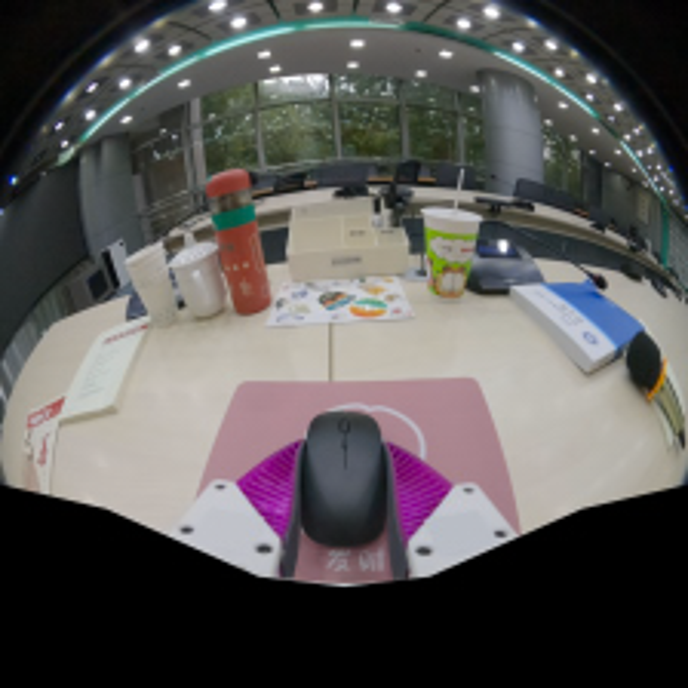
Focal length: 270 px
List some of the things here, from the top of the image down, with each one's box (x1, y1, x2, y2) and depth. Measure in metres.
red thermos bottle: [206, 169, 270, 313]; 0.300 m
black electronic device: [332, 184, 369, 200]; 1.382 m
beige storage box: [286, 197, 408, 283]; 0.485 m
black electronic device: [476, 197, 608, 289]; 1.307 m
green paper cup: [421, 209, 482, 301]; 0.322 m
white cup: [169, 233, 227, 319]; 0.343 m
black electronic device: [467, 240, 544, 295]; 0.416 m
white cup: [126, 243, 178, 326]; 0.339 m
sticker sheet: [267, 276, 415, 326]; 0.412 m
pink mouse pad: [200, 378, 519, 584]; 0.221 m

